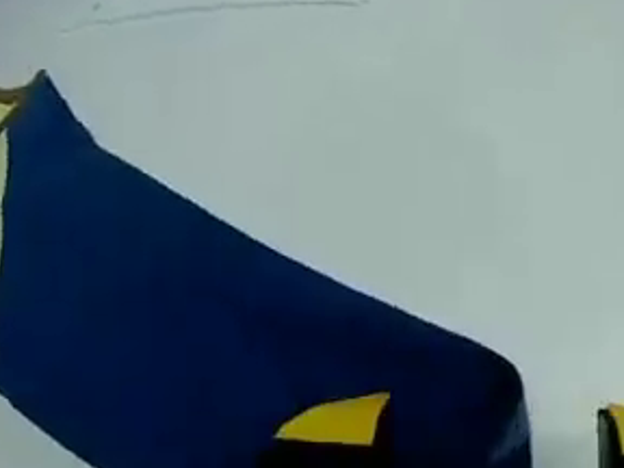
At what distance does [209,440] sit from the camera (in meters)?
0.151

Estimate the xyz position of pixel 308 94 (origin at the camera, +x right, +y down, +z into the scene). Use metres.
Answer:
(-0.004, -0.069, 0.226)

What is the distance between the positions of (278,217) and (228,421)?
8.3 centimetres

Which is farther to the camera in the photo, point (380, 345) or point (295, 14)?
point (295, 14)

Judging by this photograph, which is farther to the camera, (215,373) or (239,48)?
(239,48)

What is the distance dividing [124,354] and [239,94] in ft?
0.466

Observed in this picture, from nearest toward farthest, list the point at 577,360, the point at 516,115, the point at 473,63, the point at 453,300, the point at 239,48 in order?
the point at 577,360, the point at 453,300, the point at 516,115, the point at 473,63, the point at 239,48

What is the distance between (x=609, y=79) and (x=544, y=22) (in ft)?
0.190

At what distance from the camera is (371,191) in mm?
186

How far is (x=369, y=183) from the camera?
0.189m

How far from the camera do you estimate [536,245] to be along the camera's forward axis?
15.6cm

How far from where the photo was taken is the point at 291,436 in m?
0.091

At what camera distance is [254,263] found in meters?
0.182

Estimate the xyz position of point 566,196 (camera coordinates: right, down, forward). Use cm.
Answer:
(10.1, -1.5, 16.2)

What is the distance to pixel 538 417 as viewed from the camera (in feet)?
0.416

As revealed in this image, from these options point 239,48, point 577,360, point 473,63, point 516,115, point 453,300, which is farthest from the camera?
point 239,48

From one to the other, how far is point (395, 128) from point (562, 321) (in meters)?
0.111

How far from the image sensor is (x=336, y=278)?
0.562ft

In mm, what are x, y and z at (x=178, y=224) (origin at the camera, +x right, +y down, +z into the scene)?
(-61, -3, 202)

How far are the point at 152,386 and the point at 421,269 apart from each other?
11.6 centimetres

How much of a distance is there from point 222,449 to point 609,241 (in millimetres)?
165

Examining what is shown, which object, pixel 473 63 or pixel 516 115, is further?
pixel 473 63

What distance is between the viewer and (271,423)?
149 millimetres
